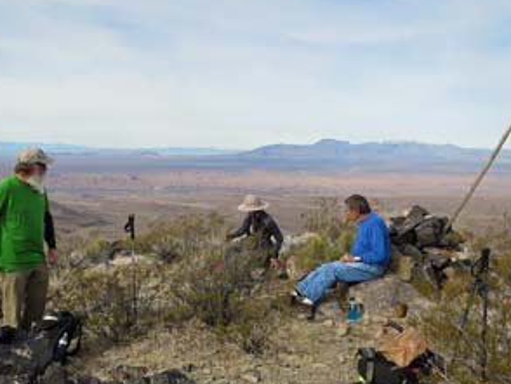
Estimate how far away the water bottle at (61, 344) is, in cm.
536.1
